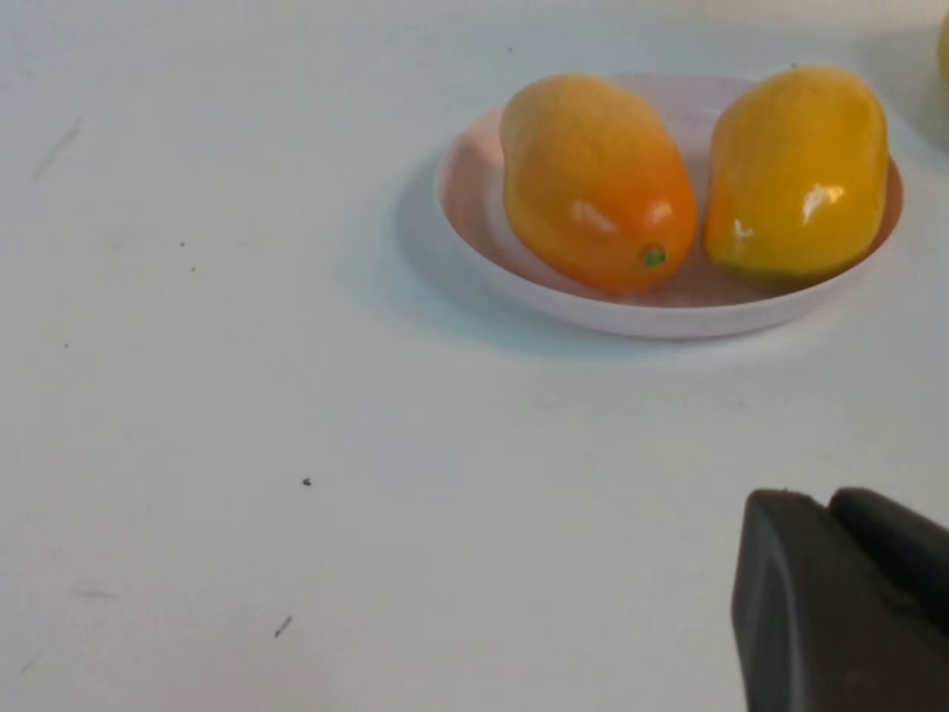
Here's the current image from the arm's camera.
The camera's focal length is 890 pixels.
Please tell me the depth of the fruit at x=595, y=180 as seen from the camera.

about 30.1 cm

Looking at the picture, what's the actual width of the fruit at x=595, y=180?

about 6.6 cm

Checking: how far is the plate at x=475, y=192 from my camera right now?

about 38.3 cm

